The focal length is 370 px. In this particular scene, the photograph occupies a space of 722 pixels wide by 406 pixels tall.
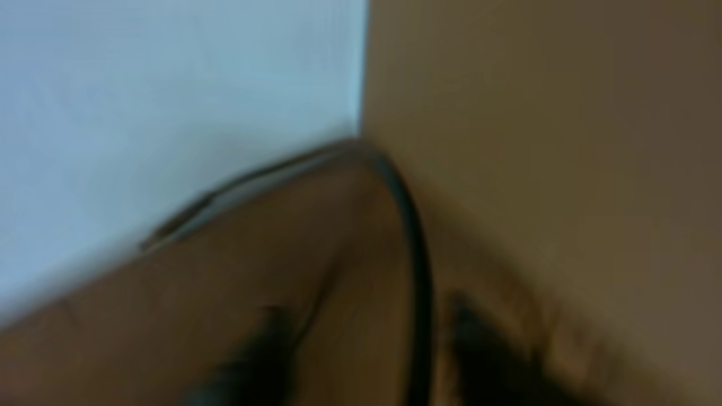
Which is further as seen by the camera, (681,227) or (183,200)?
(183,200)

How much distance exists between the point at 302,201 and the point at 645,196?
0.292 m

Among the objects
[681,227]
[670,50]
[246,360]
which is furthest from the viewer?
[681,227]

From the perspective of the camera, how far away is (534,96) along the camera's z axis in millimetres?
243

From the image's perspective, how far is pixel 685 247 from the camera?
0.219m

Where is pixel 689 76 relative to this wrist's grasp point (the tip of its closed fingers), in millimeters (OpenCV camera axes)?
(168, -98, 88)

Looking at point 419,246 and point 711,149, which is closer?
point 711,149

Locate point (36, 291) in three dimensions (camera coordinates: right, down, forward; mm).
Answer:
(-247, 69, 279)

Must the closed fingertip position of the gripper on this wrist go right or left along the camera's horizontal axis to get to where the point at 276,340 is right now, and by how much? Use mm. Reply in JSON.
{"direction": "left", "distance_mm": 17}

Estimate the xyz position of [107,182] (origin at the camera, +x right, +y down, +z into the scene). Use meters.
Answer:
(-0.179, -0.014, 0.261)

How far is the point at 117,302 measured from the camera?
313 millimetres

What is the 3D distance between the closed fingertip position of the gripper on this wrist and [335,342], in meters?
0.231

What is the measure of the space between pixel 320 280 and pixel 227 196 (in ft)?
0.393

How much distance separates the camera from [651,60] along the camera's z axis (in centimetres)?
18.8

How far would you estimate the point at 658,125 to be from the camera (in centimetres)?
19.9

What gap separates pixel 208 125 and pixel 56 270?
0.522ft

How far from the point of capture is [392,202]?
0.404 meters

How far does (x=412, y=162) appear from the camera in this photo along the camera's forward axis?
1.227ft

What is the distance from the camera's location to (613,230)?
0.810 ft

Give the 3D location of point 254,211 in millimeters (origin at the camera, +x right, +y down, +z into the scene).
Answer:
(-107, 10, 380)

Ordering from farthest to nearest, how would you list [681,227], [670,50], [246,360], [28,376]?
[28,376]
[681,227]
[670,50]
[246,360]

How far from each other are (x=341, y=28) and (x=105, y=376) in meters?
0.340

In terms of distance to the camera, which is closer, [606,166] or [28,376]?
[606,166]

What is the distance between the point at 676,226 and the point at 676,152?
0.048 metres

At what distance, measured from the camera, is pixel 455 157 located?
325mm

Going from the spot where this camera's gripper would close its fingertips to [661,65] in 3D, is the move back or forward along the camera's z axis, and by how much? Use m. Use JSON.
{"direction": "forward", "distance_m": 0.092}

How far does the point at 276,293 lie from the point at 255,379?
0.278 m
